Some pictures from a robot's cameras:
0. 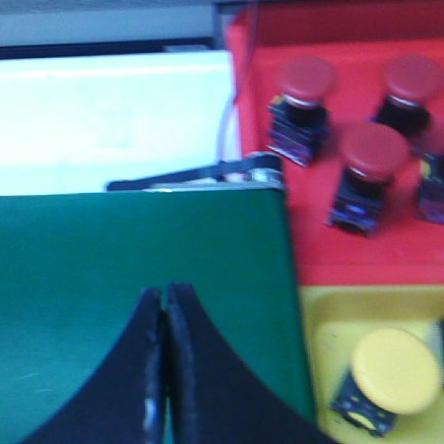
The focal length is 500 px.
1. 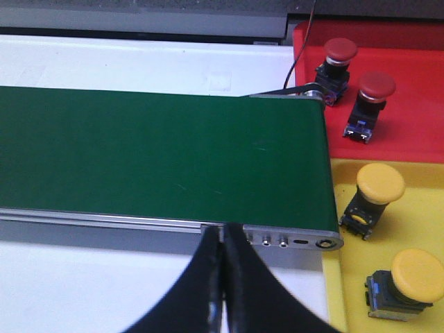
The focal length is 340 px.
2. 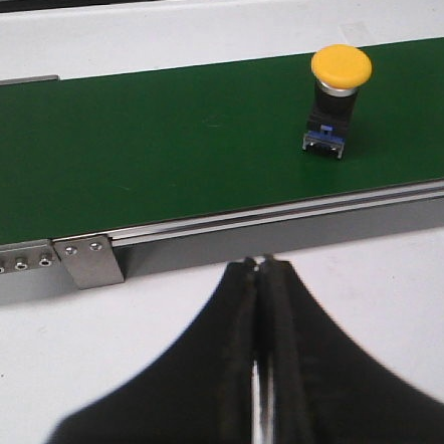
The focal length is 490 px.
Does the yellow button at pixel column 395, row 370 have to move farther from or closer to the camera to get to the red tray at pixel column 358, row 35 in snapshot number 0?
farther
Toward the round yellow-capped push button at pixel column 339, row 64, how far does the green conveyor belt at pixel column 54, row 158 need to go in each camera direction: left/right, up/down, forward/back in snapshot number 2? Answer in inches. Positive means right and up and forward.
+7.7, +2.2, -1.8
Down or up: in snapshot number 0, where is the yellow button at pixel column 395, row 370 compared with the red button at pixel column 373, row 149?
down
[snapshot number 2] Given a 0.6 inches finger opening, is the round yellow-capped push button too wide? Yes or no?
yes
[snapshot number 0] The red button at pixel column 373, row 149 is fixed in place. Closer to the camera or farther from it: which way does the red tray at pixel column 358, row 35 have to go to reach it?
closer
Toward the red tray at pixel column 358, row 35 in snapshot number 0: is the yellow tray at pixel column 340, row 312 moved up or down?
up
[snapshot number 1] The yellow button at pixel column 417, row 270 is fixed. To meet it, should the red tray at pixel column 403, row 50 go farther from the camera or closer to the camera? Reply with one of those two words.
closer
